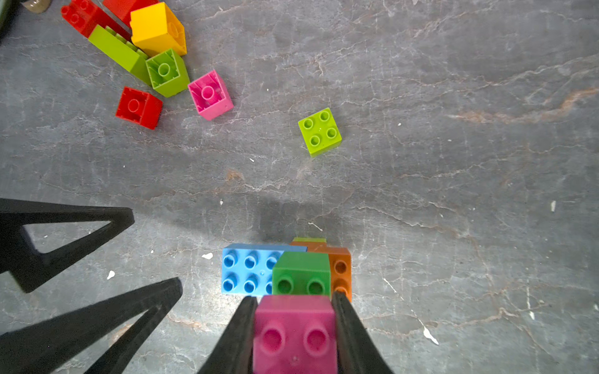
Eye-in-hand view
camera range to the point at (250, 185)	21.9 cm
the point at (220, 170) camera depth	22.4 cm
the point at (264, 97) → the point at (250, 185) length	8.9 cm
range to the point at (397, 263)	19.6 cm
